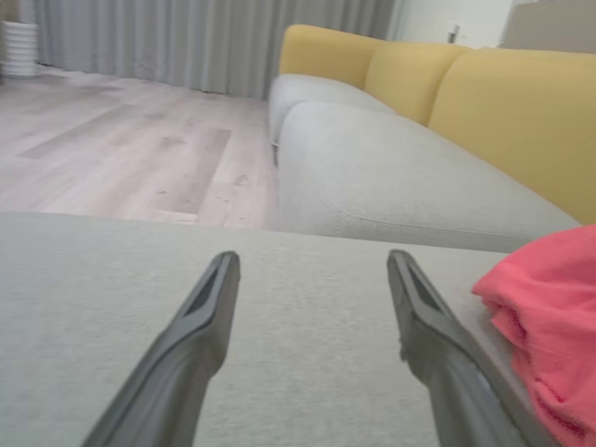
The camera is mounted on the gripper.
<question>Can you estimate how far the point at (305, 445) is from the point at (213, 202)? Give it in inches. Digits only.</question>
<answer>47.9</answer>
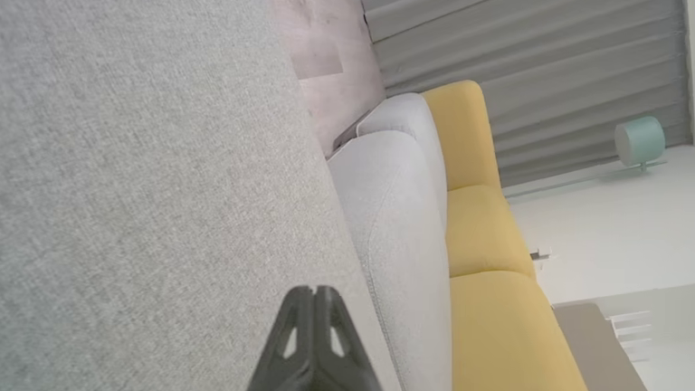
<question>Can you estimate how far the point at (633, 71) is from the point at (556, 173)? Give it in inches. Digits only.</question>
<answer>33.3</answer>
